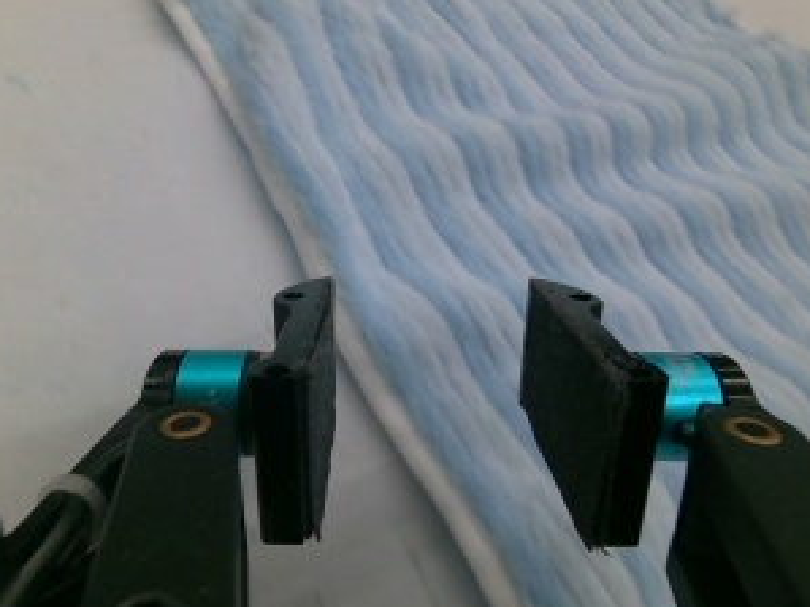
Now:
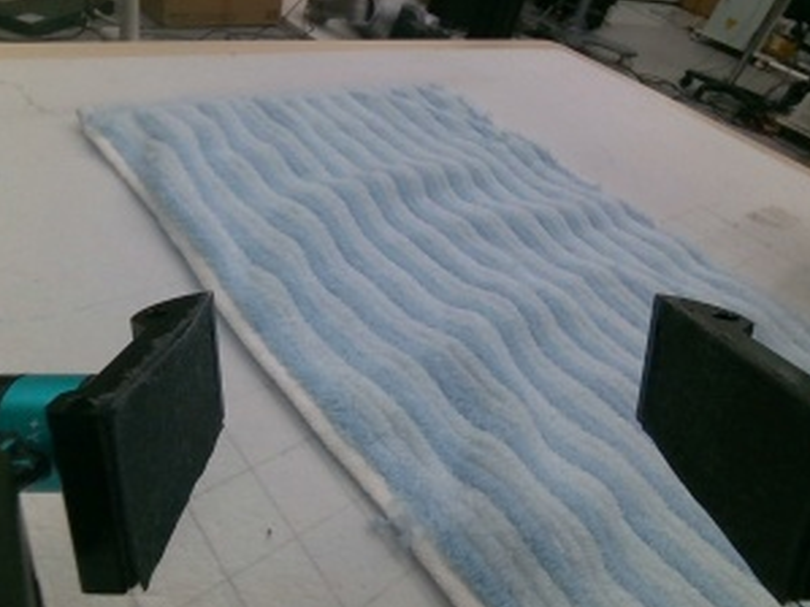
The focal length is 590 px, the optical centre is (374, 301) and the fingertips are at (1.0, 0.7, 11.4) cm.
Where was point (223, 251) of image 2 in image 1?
[345, 233]
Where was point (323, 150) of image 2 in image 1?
[504, 64]
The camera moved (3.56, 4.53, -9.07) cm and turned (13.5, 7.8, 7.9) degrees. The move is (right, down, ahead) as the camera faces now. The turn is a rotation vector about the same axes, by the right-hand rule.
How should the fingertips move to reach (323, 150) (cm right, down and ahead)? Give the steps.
Same point in image 1: (504, 64)
Lens distortion: small
Corrected for the turn = (504, 64) rotated by (-13.5, -7.8, -7.9) degrees = (394, 208)
Parallax in x = 394 - 323 = 71 px
Pixels from centre = 394 - 374 = 20 px
Depth = (focal length × move right - pixels from centre × move ahead) / parallax = (590 × 3.56 - 20 × (-9.07)) / 71 = (2100.4 - (-181.4)) / 71 = 2281.8 / 71 = 32.1 cm
Right of the camera = (x - centre x) × depth / focal length = (323 - 374) × 32.1 / 590 = -2.8 cm
Down from the camera = (y - centre y) × depth / focal length = (150 - 301) × 32.1 / 590 = -8.2 cm
Offset = (right, down, depth) - fingertips = (-2.8, -8.2, 32.1) - (1.0, 0.7, 11.4) = (-3.8, -8.9, 20.7) cm
Between the fingers? no
